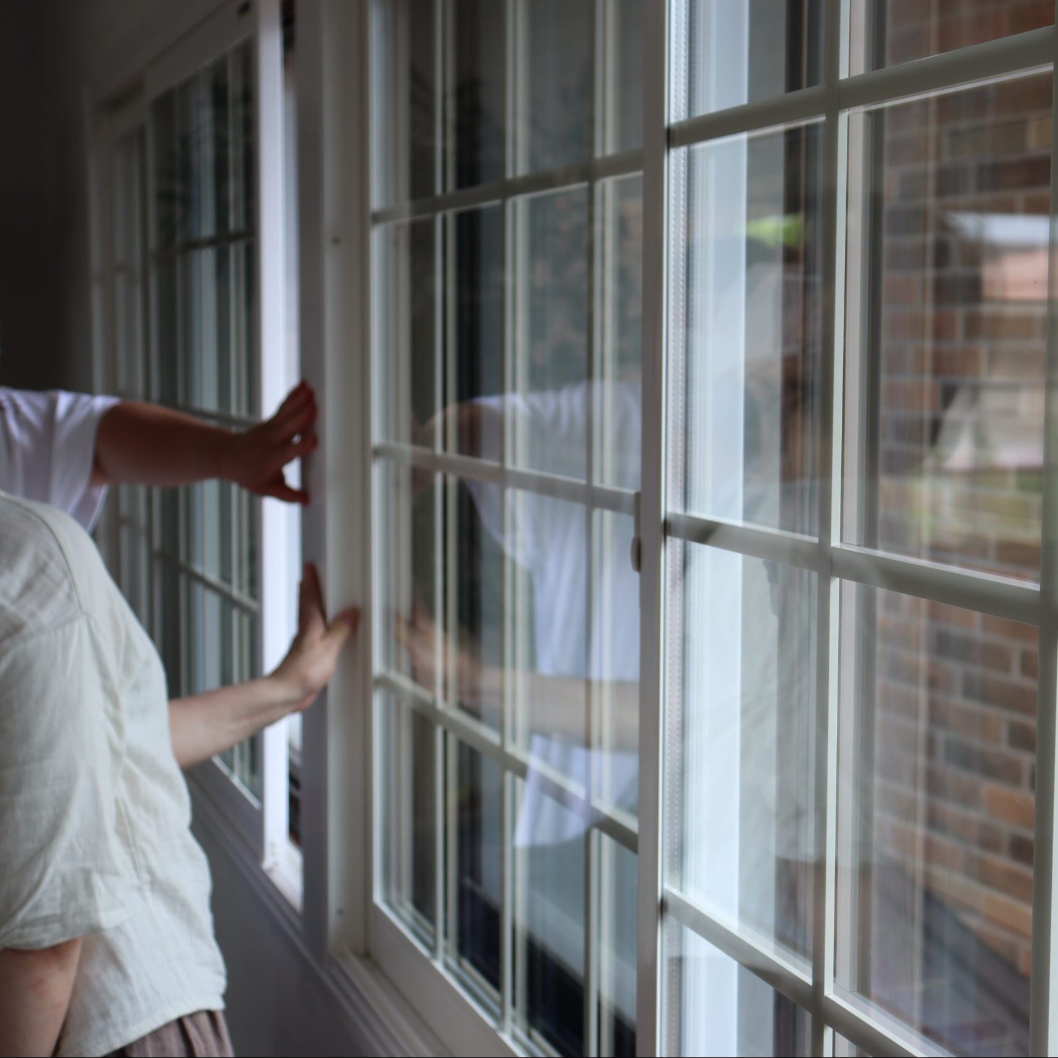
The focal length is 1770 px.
Input: Between the glass pane at (746, 328) and pixel (360, 782), what's closest to the camera?
Output: the glass pane at (746, 328)
Input: How far off is the metal window latch from whoever took this picture?
Output: 1.52 meters
Input: How far away from the viewer does pixel (785, 788) sit?
Output: 1.41 meters
Input: What's the depth of pixel (982, 432) in this frame?
Output: 1.36 meters
Input: Tell me the distance from the viewpoint to pixel (151, 103).
Output: 2.02 meters
Input: How far is the glass pane at (746, 328) to the metal window latch at (637, 534)?
Output: 0.21 meters
